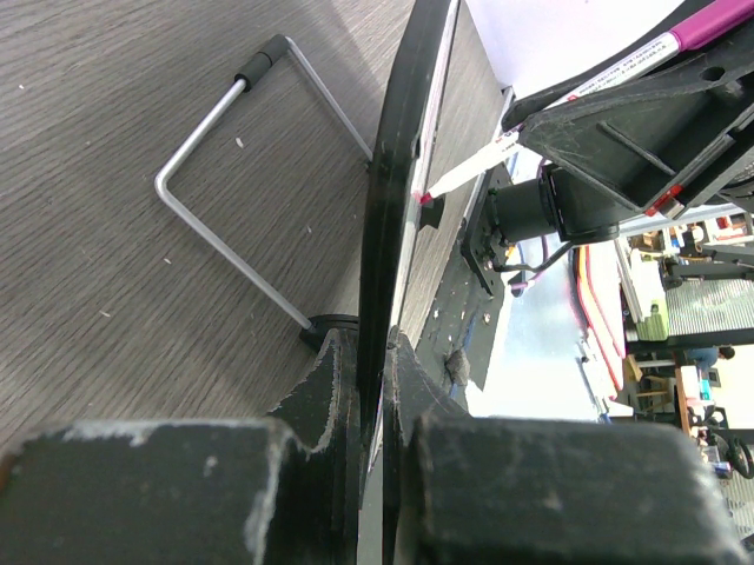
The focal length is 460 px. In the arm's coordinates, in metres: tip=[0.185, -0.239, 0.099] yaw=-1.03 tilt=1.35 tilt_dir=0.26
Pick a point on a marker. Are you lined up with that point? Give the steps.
Marker: at (698, 38)
Where the gripper would land if it went straight down: (205, 370)
Offset right in the image ~ 0.090 m
Offset up in the image ~ 0.132 m
Image right, in the arm's axes = (cos(yaw), sin(yaw)) = (cos(-1.03), sin(-1.03)) = (0.515, -0.857)
Image up, in the arm's axes = (-sin(yaw), cos(yaw)) = (0.857, 0.515)
Move = offset right * image right + offset up * image up = 0.090 * (0.515, -0.857) + 0.132 * (0.857, 0.515) = (0.159, -0.009) m
Target = tip + move = (0.185, -0.239) + (0.159, -0.009) = (0.344, -0.248) m
Distance to move = sqrt(0.159**2 + (-0.009)**2) = 0.159 m
Lined up (within 0.02 m)? 0.159 >= 0.02, so no
